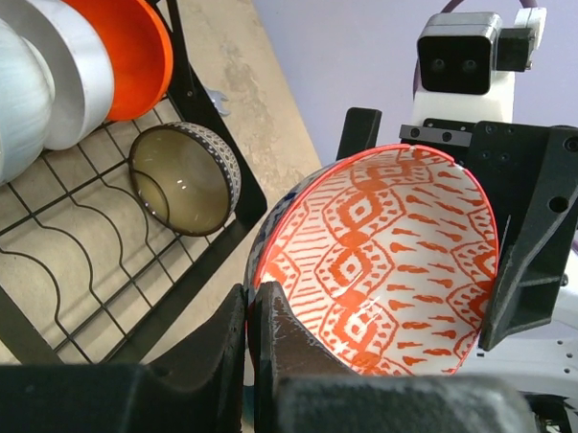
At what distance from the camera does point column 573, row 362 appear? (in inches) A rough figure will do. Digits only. 18
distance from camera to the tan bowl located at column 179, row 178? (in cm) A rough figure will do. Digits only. 40
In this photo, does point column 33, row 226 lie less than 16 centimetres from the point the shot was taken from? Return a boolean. false
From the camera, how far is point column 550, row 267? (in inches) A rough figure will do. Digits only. 8
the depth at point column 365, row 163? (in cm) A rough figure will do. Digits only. 16
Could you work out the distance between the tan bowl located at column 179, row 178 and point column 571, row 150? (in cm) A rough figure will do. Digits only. 31
